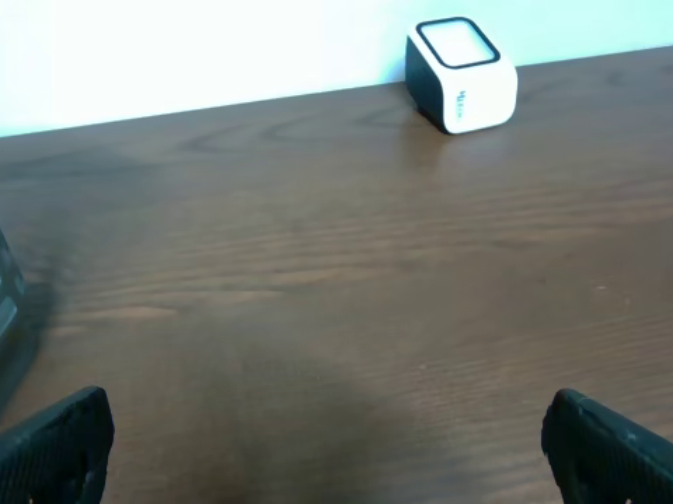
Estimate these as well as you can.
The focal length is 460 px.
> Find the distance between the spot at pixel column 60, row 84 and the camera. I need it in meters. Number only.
0.516
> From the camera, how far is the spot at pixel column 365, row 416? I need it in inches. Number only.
9.9
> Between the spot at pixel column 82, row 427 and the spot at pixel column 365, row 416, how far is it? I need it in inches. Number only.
7.4
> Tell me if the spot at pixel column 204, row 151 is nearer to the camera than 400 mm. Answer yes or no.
no
